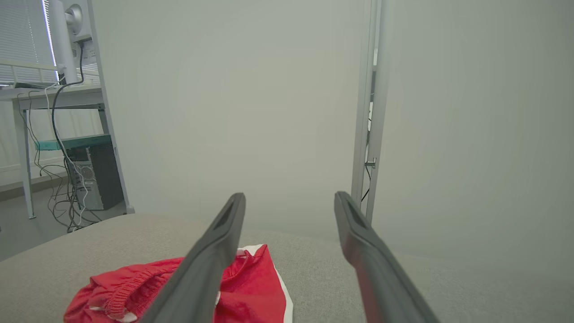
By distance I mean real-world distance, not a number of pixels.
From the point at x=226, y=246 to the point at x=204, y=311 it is 0.8 in.
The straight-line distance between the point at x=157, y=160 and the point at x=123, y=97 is 11.5 in.
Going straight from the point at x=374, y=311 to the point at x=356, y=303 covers 11.1 in.
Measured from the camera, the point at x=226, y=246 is 3.1 in away.
